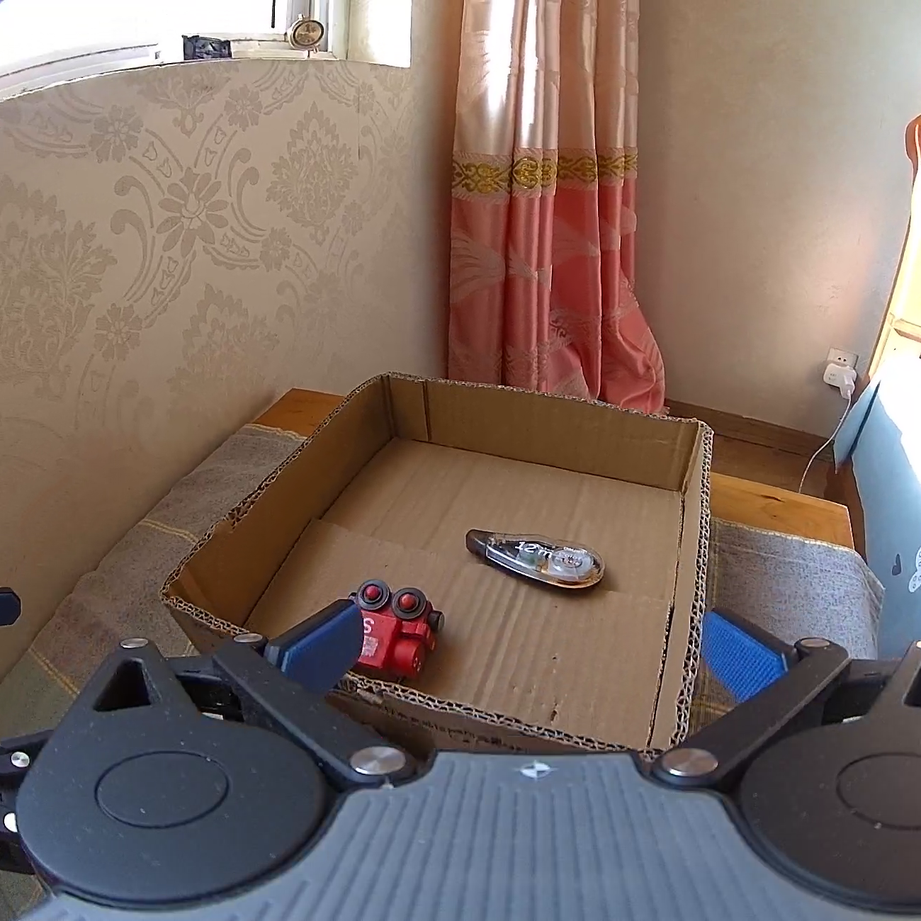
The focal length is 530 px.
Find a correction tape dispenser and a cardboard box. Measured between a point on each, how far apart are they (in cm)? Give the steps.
Correction tape dispenser: pixel (537, 558), depth ≈ 31.0 cm
Cardboard box: pixel (553, 440), depth ≈ 39.4 cm
Offset in the image plane ≈ 7.8 cm
Depth offset = 39.4 − 31.0 = 8.4 cm
Straight-line distance = √(offset in the image plane² + depth offset²) = √(7.8² + 8.4²) = 11.5 cm
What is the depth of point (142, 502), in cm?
36.6
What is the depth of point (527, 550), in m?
0.315
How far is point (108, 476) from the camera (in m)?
0.324
